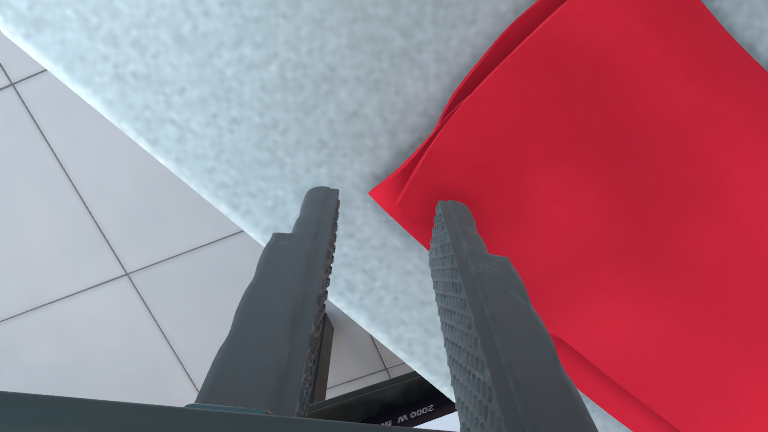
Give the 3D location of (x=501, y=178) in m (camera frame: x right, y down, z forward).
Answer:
(0.044, -0.014, 0.221)

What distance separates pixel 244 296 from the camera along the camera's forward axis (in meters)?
0.126

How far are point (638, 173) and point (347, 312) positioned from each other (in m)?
0.138

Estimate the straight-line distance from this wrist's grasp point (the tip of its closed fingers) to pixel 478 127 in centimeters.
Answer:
4.9

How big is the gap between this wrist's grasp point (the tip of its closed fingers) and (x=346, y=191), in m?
0.045

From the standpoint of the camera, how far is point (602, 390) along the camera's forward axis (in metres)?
0.266

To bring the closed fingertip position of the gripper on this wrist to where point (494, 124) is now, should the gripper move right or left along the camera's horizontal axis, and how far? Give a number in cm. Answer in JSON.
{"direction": "right", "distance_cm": 3.9}

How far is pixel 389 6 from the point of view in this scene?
22.2 centimetres

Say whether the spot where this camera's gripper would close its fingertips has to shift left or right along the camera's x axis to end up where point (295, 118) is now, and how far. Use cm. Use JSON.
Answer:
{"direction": "left", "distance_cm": 3.6}

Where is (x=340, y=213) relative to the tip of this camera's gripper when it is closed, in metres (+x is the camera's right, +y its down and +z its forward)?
(-0.019, -0.004, 0.044)

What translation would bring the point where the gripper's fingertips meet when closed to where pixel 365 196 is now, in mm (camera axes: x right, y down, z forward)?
(-8, -12, 41)

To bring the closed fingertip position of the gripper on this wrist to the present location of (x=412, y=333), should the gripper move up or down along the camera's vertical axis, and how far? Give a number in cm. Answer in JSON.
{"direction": "down", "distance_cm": 5.2}

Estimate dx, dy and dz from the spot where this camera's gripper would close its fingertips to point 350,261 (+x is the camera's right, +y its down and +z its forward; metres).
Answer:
(-0.015, 0.017, 0.052)

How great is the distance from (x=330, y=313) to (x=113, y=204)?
498 mm

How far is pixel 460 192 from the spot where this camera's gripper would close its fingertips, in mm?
36

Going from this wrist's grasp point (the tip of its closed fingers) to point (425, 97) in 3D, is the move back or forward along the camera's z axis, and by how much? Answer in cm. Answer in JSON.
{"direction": "forward", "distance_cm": 2.6}

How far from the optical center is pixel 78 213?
3.880 feet

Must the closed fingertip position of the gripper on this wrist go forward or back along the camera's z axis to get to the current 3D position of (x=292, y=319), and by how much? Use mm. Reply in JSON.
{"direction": "back", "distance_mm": 90}

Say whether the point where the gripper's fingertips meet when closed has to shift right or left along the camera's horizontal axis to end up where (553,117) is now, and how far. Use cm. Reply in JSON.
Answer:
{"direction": "right", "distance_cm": 6.0}

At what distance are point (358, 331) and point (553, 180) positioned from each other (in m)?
1.111
